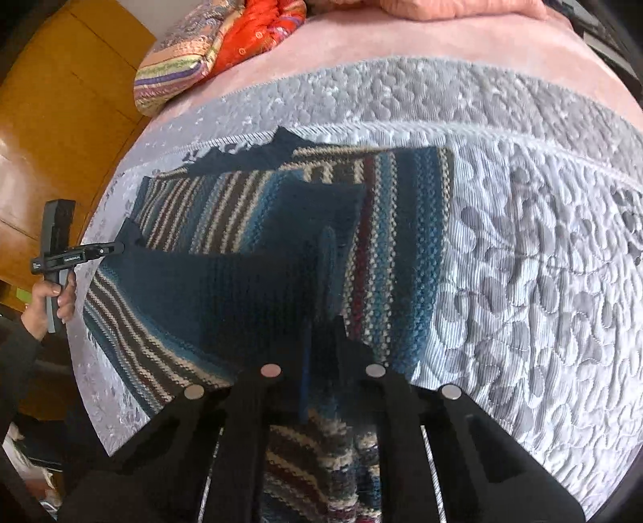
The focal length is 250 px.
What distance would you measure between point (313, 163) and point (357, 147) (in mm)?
42

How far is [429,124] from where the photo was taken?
18.9cm

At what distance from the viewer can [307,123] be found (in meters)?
0.254

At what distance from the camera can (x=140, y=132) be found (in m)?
1.389

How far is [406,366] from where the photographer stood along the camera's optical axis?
118mm

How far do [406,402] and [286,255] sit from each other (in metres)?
0.124

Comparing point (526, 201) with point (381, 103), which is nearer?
point (526, 201)

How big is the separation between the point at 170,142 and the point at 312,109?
1.235 feet

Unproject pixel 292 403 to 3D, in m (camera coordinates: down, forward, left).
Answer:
(0.042, 0.066, 0.009)

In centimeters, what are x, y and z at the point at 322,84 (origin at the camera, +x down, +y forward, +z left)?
(-25.0, 27.8, 0.0)

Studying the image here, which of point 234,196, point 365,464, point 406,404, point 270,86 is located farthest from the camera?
point 270,86

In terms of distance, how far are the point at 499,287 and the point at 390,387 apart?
0.369 feet

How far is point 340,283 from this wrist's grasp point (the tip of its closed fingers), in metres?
0.033

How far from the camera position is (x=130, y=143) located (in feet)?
4.434

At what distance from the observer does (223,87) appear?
1.427ft

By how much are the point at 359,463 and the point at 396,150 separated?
0.218 metres

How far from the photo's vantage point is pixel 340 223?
164mm

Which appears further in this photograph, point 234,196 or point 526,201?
point 234,196

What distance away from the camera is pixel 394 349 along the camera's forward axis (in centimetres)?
12.0

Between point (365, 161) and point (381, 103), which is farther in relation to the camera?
point (381, 103)

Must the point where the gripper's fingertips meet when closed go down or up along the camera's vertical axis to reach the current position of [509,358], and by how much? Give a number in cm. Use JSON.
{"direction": "down", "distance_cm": 2.2}

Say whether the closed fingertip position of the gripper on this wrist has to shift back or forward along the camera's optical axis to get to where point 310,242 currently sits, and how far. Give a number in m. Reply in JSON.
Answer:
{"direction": "forward", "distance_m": 0.034}

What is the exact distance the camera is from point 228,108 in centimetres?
36.3

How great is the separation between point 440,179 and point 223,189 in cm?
20.3

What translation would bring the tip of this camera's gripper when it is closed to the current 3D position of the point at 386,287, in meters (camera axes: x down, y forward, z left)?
(-0.023, 0.006, -0.034)

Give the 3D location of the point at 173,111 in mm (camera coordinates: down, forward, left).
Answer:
(-468, 549, 459)

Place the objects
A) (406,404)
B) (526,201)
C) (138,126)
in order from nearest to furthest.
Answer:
(406,404), (526,201), (138,126)
